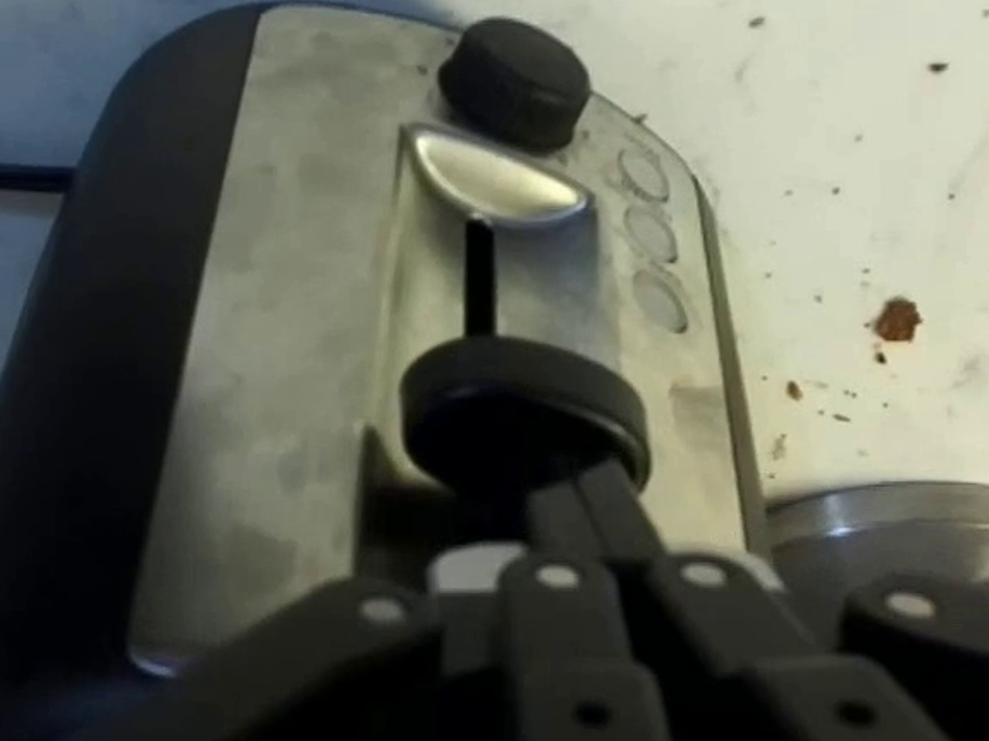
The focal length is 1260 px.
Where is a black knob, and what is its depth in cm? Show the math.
Pixel: (516, 83)
Opposite edges: (452, 57), (582, 111)
Size in the image = √((582 − 452)² + (111 − 57)²) = 141 px
Actual size ≈ 2.7 cm
Depth = focal length × actual size ÷ size in the image = 1260 × 2.7 ÷ 141 = 24.1 cm
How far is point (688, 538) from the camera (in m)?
0.195
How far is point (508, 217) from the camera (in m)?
0.239
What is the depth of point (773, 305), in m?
0.324
